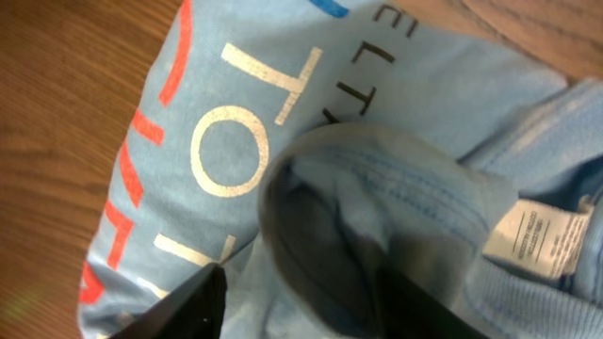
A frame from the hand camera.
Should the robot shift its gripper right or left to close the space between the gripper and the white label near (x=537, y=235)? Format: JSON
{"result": "right"}
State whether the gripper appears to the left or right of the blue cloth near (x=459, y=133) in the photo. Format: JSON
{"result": "left"}
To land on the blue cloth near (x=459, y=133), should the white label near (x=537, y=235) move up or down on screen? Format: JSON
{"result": "up"}
